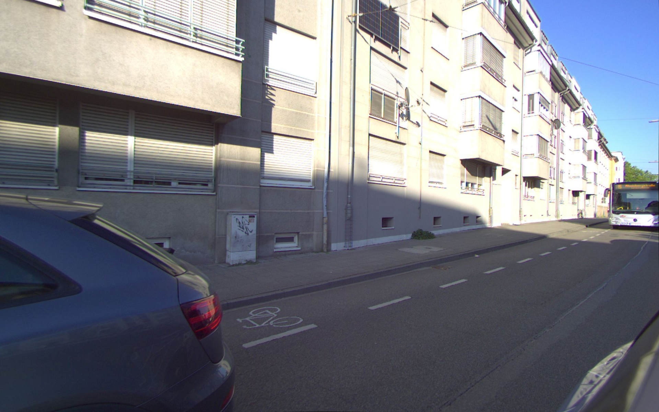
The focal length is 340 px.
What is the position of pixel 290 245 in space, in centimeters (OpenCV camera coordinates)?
(-90, 111, 902)

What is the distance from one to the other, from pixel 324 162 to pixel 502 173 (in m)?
14.7

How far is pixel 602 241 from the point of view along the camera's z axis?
44.1 ft

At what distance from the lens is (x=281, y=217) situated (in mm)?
8744

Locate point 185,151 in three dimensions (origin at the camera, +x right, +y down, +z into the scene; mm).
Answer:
(-3017, -1058, 7377)

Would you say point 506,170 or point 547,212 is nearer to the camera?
point 506,170

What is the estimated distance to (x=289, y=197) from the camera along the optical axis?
888 centimetres

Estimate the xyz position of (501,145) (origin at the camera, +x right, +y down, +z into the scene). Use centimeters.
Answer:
(886, -276, 1711)

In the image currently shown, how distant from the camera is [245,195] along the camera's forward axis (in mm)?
8078

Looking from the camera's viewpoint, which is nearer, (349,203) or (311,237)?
(311,237)

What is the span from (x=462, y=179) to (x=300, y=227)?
985 cm

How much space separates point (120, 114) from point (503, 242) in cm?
1190

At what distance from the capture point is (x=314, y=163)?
9337 millimetres

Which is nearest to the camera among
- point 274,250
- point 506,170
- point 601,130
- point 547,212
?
point 274,250

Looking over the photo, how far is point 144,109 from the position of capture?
6.84 m

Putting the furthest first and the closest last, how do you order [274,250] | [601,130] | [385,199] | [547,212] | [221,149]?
[601,130] → [547,212] → [385,199] → [274,250] → [221,149]

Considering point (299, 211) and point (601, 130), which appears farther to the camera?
point (601, 130)

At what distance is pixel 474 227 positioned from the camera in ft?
54.7

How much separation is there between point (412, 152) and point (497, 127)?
22.6 ft

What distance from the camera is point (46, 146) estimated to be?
19.6 feet

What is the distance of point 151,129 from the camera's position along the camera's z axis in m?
6.99

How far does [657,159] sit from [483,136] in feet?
175

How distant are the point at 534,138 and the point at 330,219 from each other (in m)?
19.7
